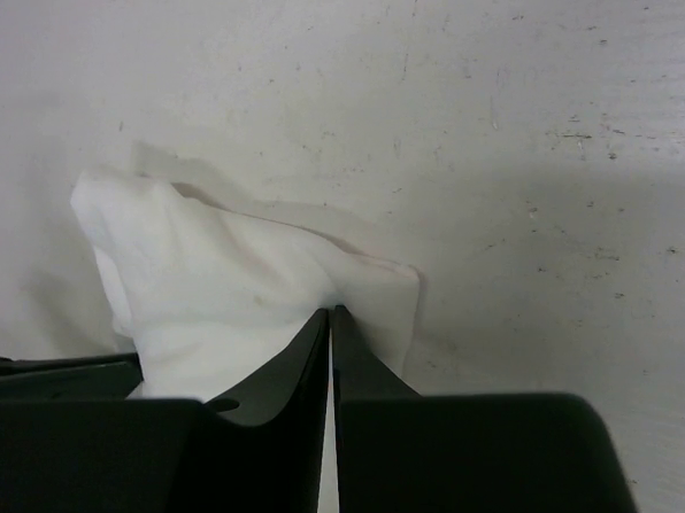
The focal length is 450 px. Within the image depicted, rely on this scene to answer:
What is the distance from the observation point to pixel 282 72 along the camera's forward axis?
0.161 meters

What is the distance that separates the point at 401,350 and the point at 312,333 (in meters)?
0.036

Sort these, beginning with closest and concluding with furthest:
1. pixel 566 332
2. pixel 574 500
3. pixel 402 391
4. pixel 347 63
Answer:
pixel 574 500, pixel 402 391, pixel 566 332, pixel 347 63

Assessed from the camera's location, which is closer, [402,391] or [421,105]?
[402,391]

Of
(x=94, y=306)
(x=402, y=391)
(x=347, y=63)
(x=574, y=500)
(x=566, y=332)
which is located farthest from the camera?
(x=94, y=306)

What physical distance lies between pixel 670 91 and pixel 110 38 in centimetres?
24.8

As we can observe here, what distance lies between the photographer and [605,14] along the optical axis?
0.099 meters

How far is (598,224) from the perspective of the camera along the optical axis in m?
0.105

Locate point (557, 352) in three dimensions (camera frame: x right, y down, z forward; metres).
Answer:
(0.055, 0.025, 0.114)

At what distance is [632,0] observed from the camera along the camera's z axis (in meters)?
0.095

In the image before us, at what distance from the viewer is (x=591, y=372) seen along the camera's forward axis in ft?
0.359

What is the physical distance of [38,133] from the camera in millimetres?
311

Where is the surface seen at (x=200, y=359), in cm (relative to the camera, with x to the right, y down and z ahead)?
(-6.0, 4.4, 19.1)

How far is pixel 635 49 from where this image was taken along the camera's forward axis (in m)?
0.096

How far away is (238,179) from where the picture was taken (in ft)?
0.603

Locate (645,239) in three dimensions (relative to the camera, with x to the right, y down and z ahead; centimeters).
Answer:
(6.8, -0.4, 9.9)

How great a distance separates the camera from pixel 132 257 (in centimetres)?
19.5

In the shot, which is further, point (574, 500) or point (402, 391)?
point (402, 391)

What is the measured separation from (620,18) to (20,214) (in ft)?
1.340

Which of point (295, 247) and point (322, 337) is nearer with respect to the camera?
point (322, 337)

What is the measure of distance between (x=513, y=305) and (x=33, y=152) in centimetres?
34.5

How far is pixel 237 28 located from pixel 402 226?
0.342 ft

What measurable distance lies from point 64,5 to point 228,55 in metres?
0.158
